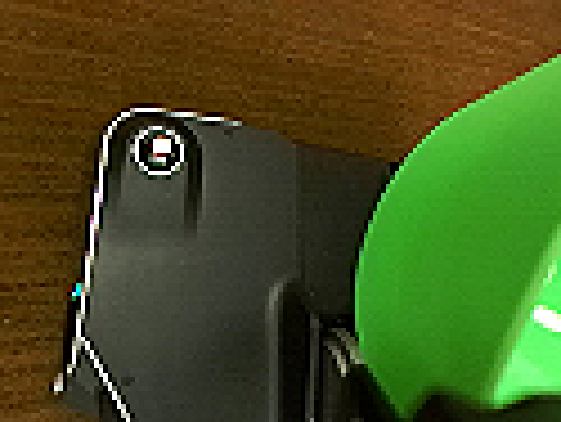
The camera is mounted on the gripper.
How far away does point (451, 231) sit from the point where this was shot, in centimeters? 11.0 cm
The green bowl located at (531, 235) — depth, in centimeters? 8.4 cm
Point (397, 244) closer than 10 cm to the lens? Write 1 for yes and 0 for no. 0
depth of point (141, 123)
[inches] 18.2 in
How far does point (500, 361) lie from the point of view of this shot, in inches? 3.3 in
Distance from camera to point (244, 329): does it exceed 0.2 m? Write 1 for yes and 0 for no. 1
